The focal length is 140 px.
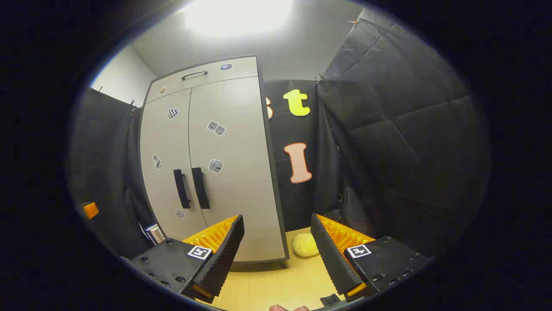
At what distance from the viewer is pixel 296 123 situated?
40.35 inches

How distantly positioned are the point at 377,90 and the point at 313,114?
664 millimetres

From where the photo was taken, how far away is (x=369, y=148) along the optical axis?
590 mm

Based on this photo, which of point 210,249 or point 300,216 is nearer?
point 210,249

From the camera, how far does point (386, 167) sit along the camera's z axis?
0.487 meters

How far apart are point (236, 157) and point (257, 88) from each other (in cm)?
26.1

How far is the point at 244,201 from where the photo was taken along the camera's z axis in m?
0.392

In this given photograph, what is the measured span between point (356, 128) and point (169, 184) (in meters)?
0.904

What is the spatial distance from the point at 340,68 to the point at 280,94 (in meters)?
0.544

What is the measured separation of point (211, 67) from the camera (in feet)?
1.227

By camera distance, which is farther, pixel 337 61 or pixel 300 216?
pixel 300 216

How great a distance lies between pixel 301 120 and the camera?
40.75 inches

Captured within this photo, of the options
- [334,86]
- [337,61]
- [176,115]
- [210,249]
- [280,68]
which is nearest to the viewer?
[210,249]

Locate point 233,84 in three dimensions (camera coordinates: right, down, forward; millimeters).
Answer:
(-148, -287, 390)

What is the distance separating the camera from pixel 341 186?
0.953 meters

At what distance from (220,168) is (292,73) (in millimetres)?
1230

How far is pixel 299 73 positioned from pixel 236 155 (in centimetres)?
120.9

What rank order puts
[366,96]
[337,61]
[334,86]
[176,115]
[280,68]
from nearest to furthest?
[176,115], [366,96], [337,61], [334,86], [280,68]

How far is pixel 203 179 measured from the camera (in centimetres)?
37.3

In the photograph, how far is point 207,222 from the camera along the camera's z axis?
370mm

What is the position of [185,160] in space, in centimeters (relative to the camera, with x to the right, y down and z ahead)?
(-28.4, 0.5, 36.5)

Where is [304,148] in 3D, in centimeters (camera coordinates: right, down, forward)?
(20.3, -8.7, 101.7)

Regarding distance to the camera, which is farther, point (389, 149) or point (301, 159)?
point (301, 159)
